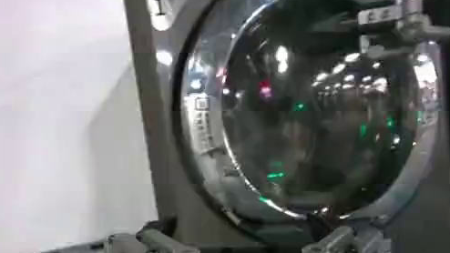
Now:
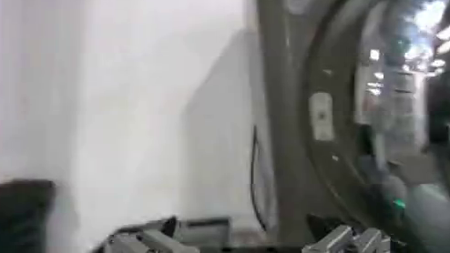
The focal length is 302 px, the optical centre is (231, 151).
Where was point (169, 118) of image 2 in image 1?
[70, 137]
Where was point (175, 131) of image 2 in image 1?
[76, 151]
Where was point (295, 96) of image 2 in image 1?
[168, 108]
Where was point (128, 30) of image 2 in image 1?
[19, 44]
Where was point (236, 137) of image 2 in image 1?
[143, 154]
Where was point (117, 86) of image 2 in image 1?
[7, 104]
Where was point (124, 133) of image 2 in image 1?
[16, 155]
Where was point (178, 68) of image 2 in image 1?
[78, 85]
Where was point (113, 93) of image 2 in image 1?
[1, 111]
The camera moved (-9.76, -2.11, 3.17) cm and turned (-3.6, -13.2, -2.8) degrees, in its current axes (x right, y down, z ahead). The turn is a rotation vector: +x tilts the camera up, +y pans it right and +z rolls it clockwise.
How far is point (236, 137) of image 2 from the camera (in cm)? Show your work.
Same point in image 1: (143, 154)
Lens distortion: small
With the camera's turn undone = (143, 154) rotated by (3.6, 13.2, 2.8) degrees = (215, 133)
Shift in x = 215 - 236 = -21 px
Pixels from centre = 215 - 231 = -16 px
Depth = (focal length × move right - pixels from centre × move ahead) / shift = (302 × (-9.76) - (-16) × 3.17) / (-21) = (-2947.52 - (-50.72)) / (-21) = -2896.8 / (-21) = 137.9 cm
